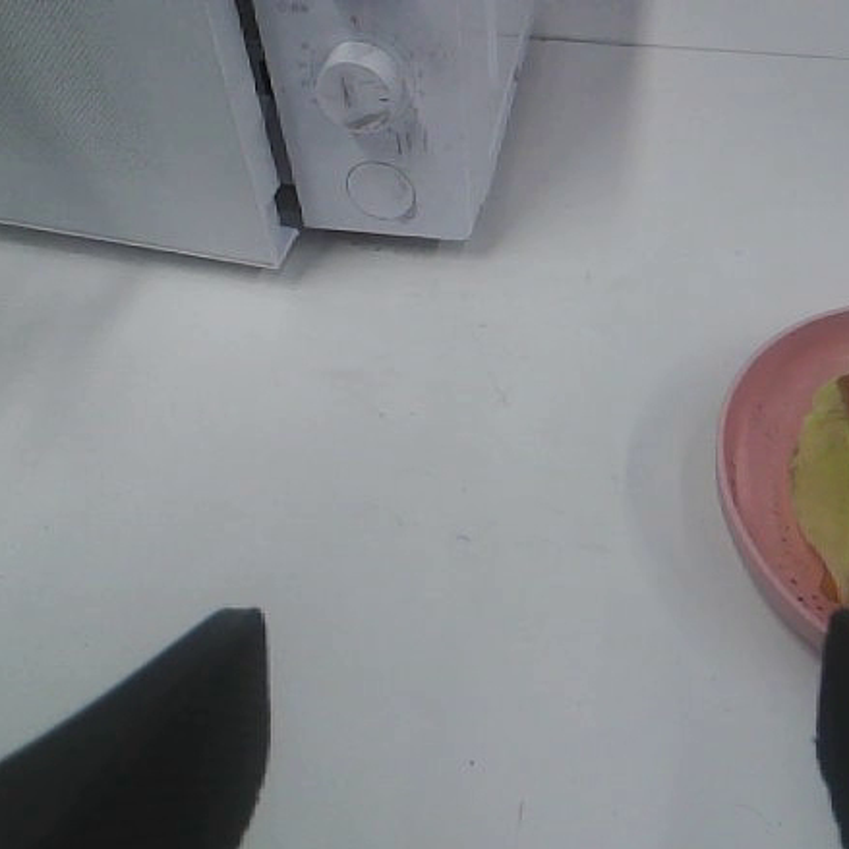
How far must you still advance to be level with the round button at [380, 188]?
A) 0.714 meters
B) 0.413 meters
B
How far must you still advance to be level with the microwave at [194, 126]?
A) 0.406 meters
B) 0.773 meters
A
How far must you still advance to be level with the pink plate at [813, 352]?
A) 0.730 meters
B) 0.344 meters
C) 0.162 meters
B
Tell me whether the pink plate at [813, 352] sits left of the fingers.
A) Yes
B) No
B
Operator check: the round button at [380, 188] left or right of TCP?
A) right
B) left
B
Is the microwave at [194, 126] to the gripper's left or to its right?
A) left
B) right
A
